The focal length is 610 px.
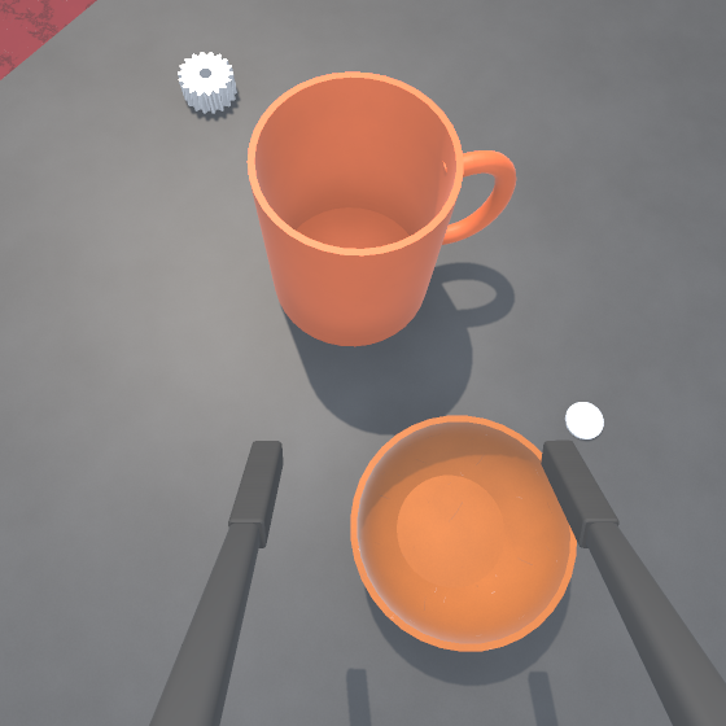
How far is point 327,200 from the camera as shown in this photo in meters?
0.342

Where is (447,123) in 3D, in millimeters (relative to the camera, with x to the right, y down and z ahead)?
(35, -100, 252)

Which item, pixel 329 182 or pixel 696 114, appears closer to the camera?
pixel 329 182

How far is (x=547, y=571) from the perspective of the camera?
0.909 ft

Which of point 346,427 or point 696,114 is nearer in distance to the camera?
point 346,427

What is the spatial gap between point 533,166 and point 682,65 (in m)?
0.135

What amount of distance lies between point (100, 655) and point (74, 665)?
0.012 metres

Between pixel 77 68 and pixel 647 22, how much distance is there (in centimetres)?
37.8

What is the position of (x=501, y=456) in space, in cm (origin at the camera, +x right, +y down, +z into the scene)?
(6.8, 4.6, 29.8)

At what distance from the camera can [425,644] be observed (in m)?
0.287

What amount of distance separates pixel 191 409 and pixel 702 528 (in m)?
0.270

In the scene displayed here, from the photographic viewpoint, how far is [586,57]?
15.75 inches

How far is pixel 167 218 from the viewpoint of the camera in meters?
0.351

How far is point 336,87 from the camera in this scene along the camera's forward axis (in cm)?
26.2

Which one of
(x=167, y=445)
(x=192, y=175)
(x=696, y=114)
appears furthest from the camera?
(x=696, y=114)

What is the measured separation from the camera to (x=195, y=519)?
0.986ft

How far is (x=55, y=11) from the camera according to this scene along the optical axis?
149.3cm
